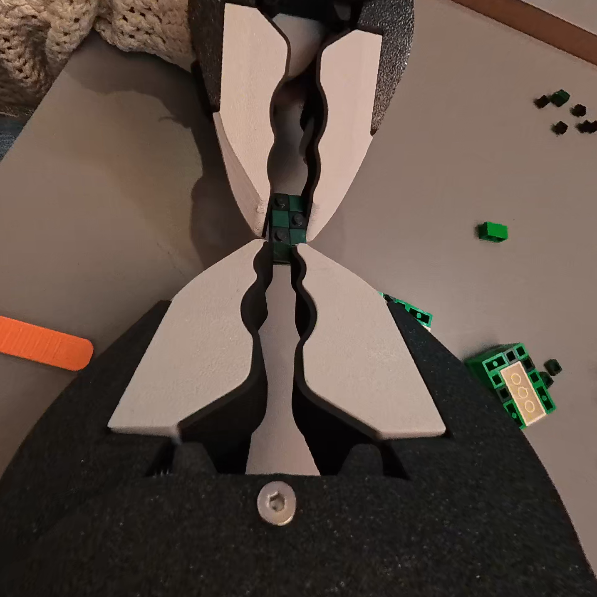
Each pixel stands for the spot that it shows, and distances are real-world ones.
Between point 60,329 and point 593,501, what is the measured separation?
12.58 inches

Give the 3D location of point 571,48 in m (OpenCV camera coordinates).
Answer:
(0.251, -0.233, 0.306)

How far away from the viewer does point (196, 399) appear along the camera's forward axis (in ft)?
0.226

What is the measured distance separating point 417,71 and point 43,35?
10.78 inches

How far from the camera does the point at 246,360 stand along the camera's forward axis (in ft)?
0.256

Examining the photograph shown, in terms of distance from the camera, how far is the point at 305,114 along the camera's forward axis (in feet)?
0.542

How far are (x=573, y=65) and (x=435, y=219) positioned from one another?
0.776ft

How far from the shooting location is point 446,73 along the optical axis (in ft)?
0.876

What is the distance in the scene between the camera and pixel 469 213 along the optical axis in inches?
9.59

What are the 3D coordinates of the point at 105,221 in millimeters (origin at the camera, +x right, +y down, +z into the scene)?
(-110, -45, 180)

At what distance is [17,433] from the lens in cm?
15.4

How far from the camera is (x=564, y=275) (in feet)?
0.831

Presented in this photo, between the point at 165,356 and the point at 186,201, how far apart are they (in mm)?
143

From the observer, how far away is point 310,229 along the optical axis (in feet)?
0.508

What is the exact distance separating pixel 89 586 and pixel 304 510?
0.093ft

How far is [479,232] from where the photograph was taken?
24.2 centimetres

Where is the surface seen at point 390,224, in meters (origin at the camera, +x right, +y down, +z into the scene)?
(0.061, -0.052, 0.227)

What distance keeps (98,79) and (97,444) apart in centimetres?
23.1
